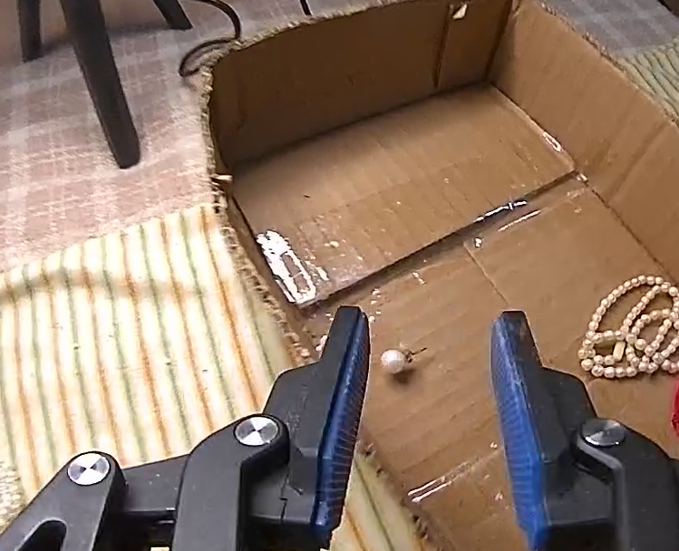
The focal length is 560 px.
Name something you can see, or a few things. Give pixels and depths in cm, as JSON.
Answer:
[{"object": "single pearl earring", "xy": [395, 361], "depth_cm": 20.5}]

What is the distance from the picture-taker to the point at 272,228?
0.230m

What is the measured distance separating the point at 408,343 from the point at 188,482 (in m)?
0.145

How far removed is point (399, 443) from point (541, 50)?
0.192 metres

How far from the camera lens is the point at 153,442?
7.56 inches

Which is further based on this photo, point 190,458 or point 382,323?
point 382,323

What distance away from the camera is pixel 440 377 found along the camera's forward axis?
205 mm

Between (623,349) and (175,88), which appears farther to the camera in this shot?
(175,88)

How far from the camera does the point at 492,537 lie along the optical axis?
0.173 metres

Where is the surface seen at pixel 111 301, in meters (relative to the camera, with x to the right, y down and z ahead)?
(-0.093, 0.013, 0.216)

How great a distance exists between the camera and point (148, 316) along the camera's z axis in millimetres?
215

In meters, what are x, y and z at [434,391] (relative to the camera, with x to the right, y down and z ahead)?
(0.034, 0.043, 0.202)

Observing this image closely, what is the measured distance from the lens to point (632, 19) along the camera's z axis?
0.341m

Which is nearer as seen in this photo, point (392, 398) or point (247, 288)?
point (392, 398)

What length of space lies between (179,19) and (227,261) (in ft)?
0.591

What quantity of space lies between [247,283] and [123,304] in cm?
5.2

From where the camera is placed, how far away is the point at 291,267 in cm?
22.2

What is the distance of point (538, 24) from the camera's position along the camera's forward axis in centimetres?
23.7
